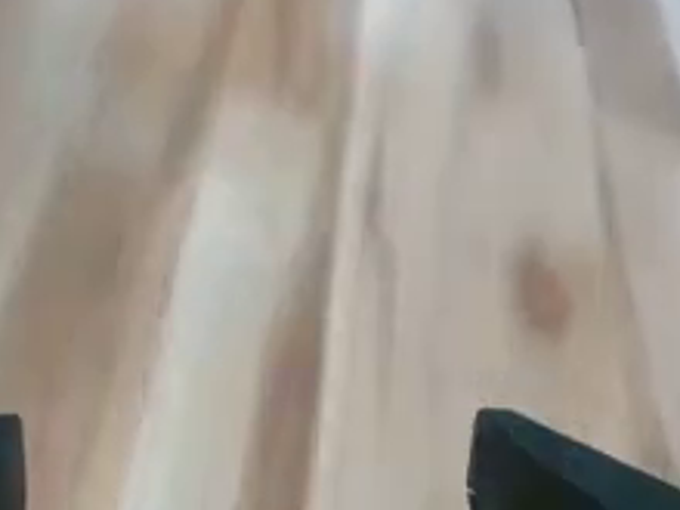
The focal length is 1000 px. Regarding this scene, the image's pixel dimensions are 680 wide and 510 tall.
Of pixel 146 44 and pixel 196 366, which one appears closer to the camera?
pixel 196 366

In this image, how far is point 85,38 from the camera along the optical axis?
0.343 m

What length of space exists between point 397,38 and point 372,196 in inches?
3.53

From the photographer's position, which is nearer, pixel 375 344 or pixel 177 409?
pixel 177 409

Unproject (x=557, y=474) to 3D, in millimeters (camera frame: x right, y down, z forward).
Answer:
(18, 19, 91)

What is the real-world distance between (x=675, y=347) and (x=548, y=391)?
5.2 cm

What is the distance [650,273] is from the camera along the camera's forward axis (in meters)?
0.348

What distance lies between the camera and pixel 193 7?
0.373m

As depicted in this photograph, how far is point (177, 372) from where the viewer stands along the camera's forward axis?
0.877ft

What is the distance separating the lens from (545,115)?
0.390 metres

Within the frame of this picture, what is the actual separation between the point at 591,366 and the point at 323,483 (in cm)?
9.9

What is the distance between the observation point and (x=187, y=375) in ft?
0.876

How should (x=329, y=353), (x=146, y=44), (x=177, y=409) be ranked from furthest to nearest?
(x=146, y=44) → (x=329, y=353) → (x=177, y=409)

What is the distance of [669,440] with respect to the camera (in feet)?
0.993

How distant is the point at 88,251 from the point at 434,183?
0.403ft

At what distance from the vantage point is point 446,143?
0.362m

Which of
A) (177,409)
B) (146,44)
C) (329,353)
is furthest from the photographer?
(146,44)

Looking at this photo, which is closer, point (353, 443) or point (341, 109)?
point (353, 443)

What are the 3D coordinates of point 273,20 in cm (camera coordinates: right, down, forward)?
(-2.6, -8.9, 38.2)

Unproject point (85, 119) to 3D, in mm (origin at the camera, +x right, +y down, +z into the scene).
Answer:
(-83, -44, 319)

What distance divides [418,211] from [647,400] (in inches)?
3.52

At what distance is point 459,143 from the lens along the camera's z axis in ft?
1.195
